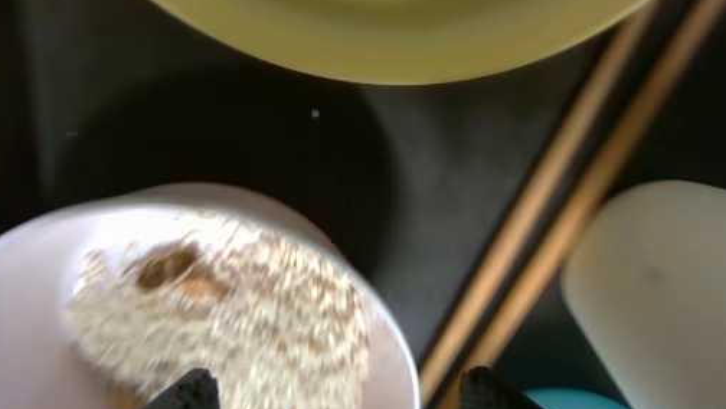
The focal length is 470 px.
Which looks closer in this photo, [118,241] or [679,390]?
[679,390]

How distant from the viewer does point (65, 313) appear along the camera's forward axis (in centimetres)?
13.4

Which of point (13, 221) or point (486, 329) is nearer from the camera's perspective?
point (13, 221)

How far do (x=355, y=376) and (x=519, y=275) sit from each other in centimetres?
6.5

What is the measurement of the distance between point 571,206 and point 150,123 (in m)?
0.129

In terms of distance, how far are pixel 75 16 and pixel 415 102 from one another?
0.306 feet

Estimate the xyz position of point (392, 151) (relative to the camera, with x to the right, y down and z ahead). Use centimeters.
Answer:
(0.9, -1.5, 14.1)

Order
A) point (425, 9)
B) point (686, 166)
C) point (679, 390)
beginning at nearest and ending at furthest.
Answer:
point (679, 390) < point (425, 9) < point (686, 166)

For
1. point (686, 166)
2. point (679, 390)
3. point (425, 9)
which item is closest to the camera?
point (679, 390)

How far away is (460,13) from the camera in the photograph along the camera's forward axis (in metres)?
0.125

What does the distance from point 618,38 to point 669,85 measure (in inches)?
0.86

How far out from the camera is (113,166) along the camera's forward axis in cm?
13.3

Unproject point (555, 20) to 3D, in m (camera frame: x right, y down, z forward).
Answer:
(0.048, -0.045, 0.121)

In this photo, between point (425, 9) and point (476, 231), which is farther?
point (476, 231)

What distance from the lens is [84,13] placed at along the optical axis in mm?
118

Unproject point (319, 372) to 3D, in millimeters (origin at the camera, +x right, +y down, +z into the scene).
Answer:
(-14, 52, 143)

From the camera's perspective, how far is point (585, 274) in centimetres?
14.8

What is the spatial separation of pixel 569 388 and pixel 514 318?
44 millimetres

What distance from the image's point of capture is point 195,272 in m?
0.136

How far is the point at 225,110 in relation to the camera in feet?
0.430

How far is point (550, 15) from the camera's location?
121 mm

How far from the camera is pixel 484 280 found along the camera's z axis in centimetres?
15.8

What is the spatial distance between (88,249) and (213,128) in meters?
0.050
